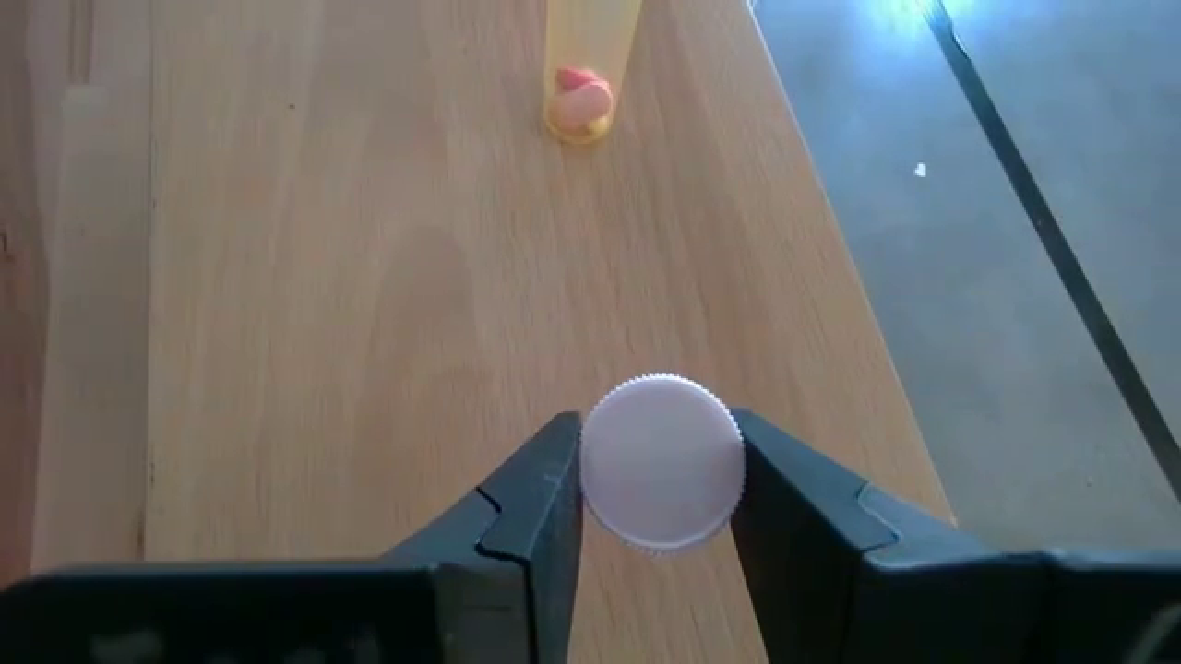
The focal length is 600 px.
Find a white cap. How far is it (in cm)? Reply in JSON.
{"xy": [663, 463], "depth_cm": 9.3}
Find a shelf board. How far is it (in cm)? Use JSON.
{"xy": [371, 277], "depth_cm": 16.2}
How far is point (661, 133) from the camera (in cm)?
19.3
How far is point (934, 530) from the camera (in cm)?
6.5
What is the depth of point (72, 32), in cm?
34.1
